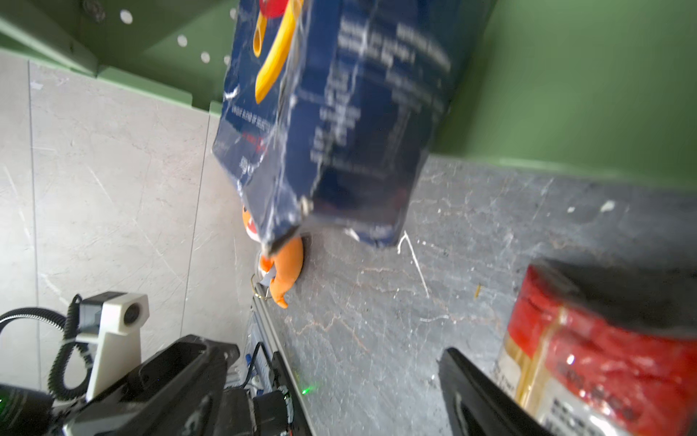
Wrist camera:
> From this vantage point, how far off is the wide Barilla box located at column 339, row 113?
6.6 cm
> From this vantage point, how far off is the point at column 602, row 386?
10.7 cm
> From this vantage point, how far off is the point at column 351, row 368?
32.9 cm
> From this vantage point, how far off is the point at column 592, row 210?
15.3 cm
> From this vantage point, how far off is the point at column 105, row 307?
23.1 cm
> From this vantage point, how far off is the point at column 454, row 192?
23.0 cm
